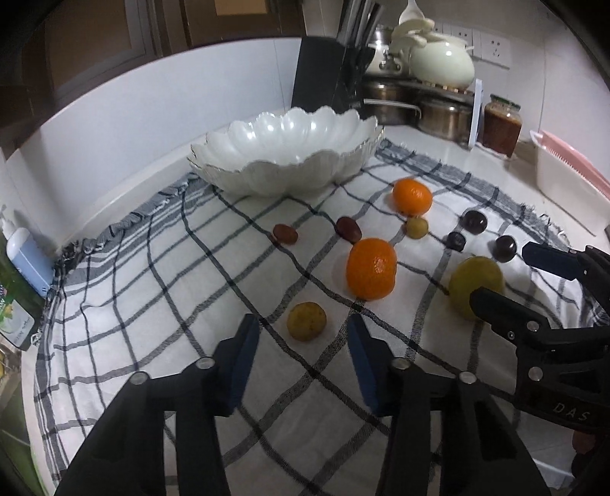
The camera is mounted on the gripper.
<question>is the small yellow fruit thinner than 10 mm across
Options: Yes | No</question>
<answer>No</answer>
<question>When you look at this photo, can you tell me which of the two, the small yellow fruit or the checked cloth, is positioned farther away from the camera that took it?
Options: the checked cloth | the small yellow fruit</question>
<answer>the checked cloth</answer>
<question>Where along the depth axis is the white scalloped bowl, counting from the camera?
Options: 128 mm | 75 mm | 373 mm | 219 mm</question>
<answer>219 mm</answer>
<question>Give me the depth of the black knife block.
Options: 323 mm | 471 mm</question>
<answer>323 mm</answer>
